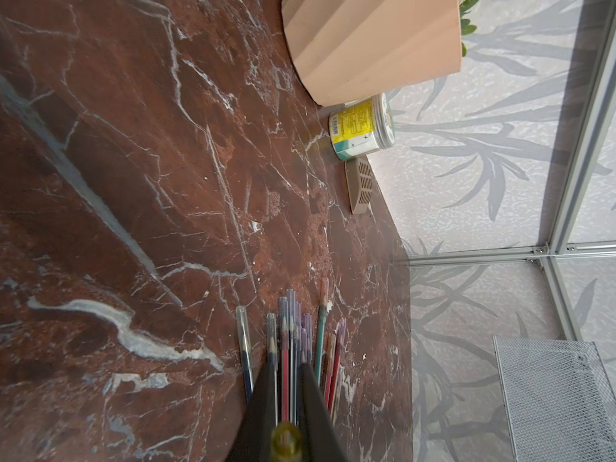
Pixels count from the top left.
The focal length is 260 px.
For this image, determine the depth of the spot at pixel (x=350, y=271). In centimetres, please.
44.5 centimetres
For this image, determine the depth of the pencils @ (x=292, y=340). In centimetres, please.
26.4 centimetres
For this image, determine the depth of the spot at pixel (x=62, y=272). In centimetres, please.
11.5 centimetres
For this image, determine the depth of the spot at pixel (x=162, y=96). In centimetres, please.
17.2 centimetres
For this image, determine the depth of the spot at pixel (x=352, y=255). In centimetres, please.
46.3 centimetres
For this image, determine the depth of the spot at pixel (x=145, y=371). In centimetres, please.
14.3 centimetres
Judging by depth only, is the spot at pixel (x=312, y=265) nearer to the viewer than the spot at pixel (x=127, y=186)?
No
